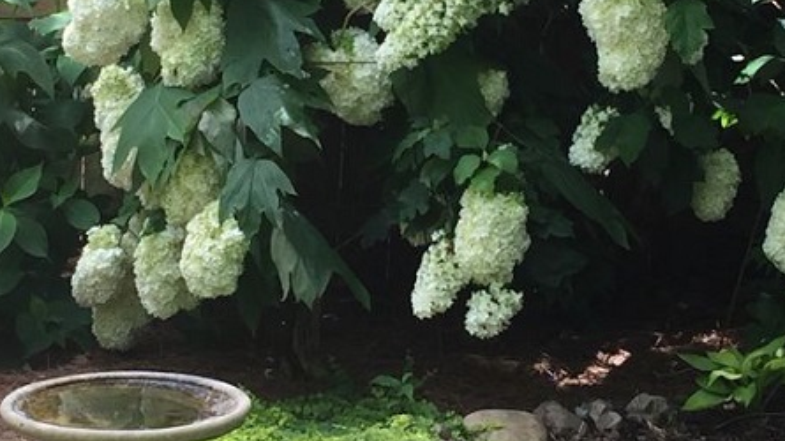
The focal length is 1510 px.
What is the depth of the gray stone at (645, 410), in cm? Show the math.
Opposite edges: (627, 404), (670, 412)
True size ≈ 11.2 cm
Size in the image = √((670 − 627)² + (412 − 404)²) = 44 px
Distance from the camera = focal length × true size ÷ size in the image = 1510 × 11.2 ÷ 44 = 384.4 cm
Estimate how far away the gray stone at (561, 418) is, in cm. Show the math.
Opposite edges: (538, 405), (577, 432)
True size ≈ 11.9 cm
Size in the image = √((577 − 538)² + (432 − 405)²) = 47 px
Distance from the camera = focal length × true size ÷ size in the image = 1510 × 11.9 ÷ 47 = 382.3 cm
